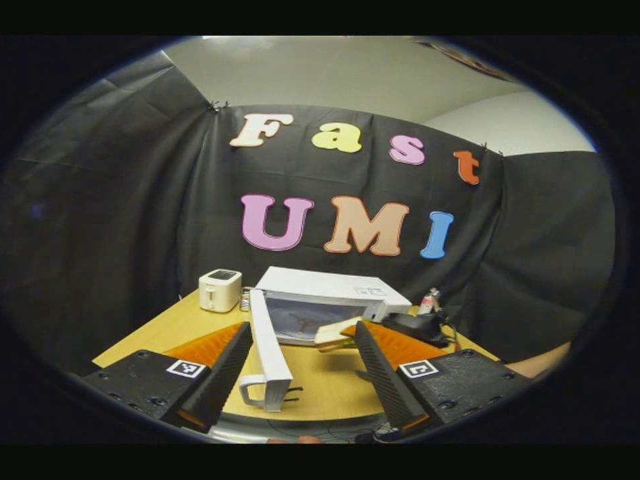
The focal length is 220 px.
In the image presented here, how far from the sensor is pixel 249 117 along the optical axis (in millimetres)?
756

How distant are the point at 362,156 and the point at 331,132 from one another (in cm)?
17.7

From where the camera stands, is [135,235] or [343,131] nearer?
[135,235]

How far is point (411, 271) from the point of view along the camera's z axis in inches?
35.54

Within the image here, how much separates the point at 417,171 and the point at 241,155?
30.83 inches

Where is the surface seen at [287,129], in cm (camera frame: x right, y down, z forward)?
(-13.1, -53.6, 78.7)

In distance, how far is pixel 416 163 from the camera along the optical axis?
0.858m

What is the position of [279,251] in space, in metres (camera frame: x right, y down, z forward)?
(-0.171, 0.055, 0.874)

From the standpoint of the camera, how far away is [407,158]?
848mm

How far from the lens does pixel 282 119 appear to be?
0.775 meters

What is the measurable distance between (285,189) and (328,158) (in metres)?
0.234

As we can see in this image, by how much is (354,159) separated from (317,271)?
570 millimetres

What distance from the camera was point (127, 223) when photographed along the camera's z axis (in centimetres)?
53.9

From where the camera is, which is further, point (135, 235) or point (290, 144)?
point (290, 144)

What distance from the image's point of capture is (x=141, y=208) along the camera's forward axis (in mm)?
597

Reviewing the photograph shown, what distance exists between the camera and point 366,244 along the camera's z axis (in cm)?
89.5

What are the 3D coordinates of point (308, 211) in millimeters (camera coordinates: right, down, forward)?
(-47, -134, 854)

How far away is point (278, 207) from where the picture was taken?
2.770ft

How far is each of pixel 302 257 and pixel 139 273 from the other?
708mm

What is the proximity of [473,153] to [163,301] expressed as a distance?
72.41 inches
